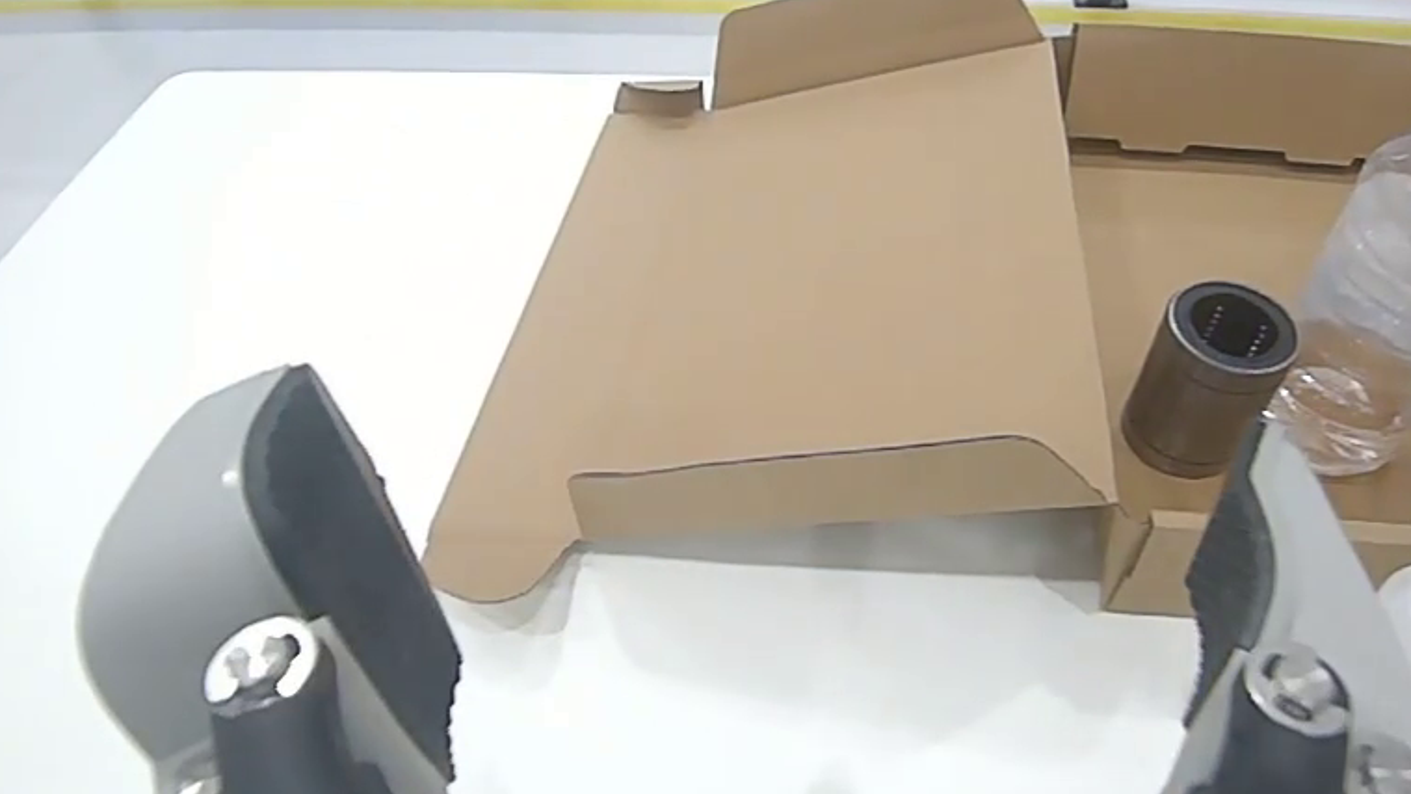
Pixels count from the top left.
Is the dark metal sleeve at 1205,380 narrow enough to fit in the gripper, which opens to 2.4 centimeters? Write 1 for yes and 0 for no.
0
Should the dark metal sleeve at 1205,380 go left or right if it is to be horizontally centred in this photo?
left
